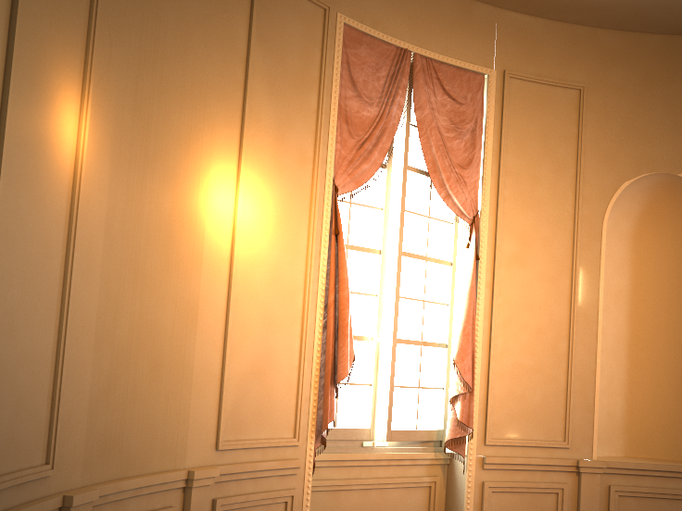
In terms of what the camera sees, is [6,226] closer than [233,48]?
Yes

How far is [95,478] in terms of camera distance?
361 cm

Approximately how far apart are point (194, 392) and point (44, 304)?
4.34ft

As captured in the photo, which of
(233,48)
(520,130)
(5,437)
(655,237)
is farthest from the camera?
(655,237)

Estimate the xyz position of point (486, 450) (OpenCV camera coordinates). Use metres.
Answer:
(1.05, 1.42, 5.86)

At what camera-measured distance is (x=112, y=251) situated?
3.71 m

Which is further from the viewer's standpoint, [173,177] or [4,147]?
[173,177]

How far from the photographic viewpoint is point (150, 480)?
394 centimetres

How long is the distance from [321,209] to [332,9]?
51.7 inches

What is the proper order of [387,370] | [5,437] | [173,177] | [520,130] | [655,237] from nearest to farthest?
[5,437] < [173,177] < [387,370] < [520,130] < [655,237]

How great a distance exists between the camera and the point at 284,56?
16.7ft

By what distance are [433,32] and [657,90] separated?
1.90 metres

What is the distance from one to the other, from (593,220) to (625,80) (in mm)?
1164

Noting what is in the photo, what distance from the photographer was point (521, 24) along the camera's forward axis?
635cm

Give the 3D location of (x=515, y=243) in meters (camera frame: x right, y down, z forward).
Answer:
(1.31, -0.09, 6.13)

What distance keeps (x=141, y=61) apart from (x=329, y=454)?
2.82 m

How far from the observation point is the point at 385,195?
19.3 ft

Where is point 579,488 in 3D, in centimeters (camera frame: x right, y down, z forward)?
(178, 174, 597)

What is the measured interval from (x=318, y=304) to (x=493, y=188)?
69.5 inches

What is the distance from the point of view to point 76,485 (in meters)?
3.46

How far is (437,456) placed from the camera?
5.94 metres

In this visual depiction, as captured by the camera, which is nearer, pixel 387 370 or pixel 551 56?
pixel 387 370

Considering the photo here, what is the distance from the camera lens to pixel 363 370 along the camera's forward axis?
570cm
